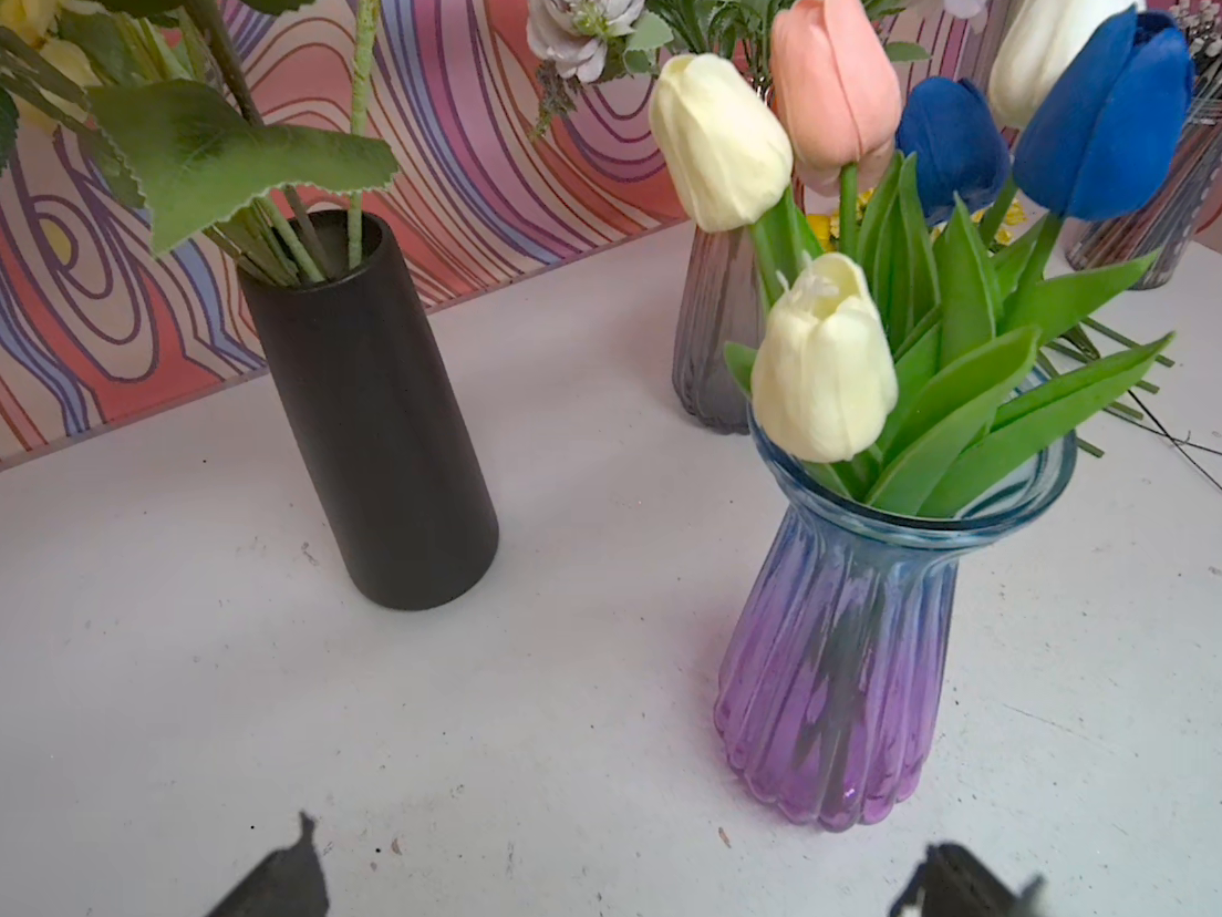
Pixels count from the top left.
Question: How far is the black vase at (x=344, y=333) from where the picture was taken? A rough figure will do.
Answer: approx. 333 mm

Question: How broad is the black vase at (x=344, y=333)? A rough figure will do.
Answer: approx. 81 mm

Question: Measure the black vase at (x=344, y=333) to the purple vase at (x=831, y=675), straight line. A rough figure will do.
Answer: approx. 249 mm

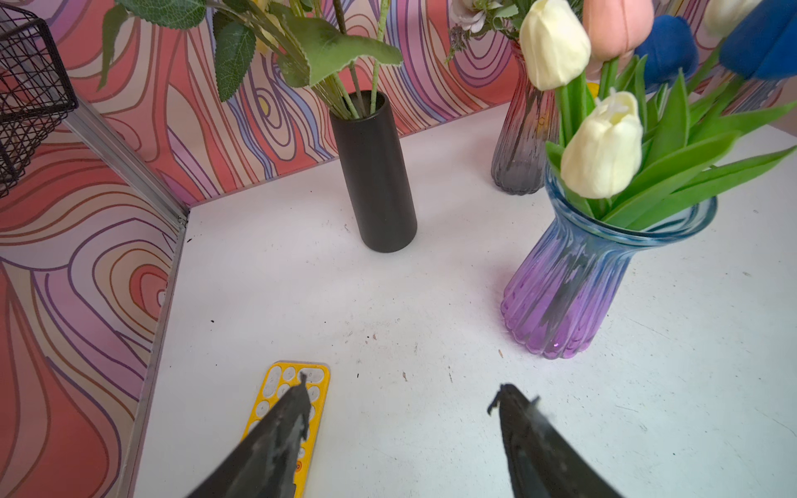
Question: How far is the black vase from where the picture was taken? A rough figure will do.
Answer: approx. 322 mm

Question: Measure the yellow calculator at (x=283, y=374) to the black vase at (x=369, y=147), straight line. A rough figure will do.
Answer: approx. 289 mm

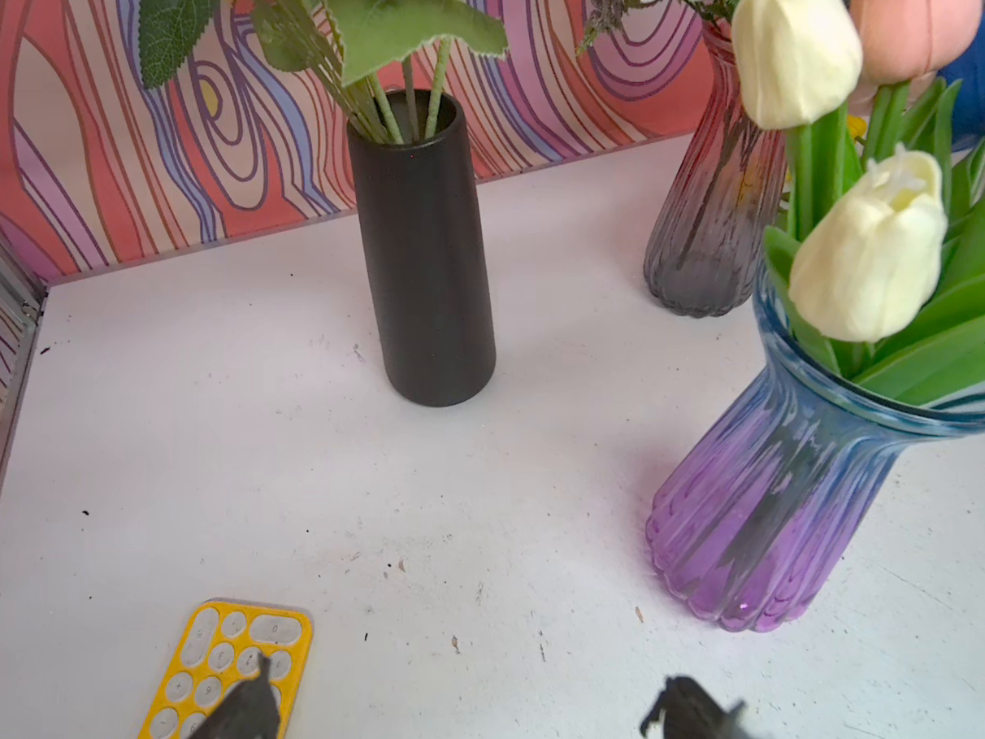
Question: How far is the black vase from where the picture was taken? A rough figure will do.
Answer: approx. 326 mm

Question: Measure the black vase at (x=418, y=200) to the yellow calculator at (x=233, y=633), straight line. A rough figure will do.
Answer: approx. 288 mm

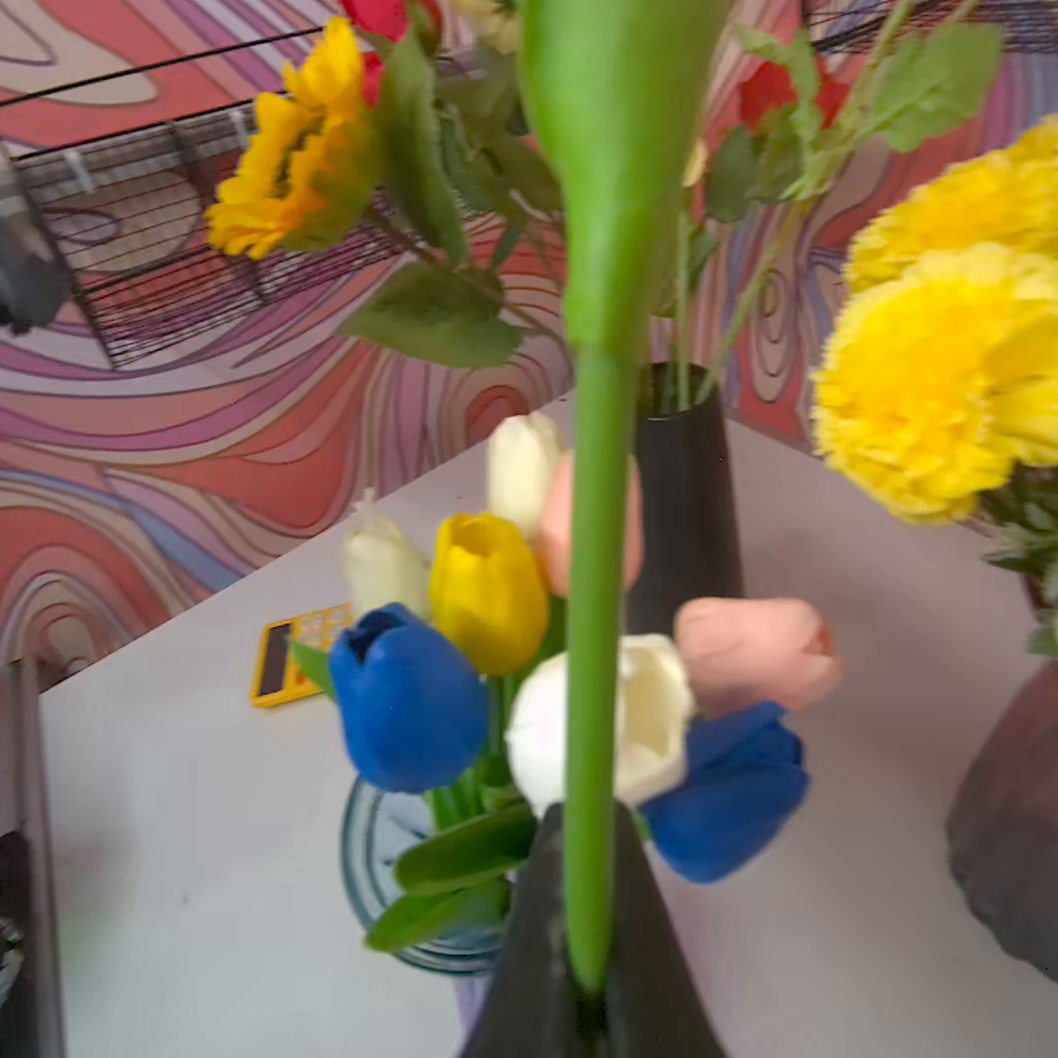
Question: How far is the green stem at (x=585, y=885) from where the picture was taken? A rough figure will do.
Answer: approx. 70 mm

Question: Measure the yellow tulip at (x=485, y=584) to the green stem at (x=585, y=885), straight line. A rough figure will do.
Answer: approx. 108 mm

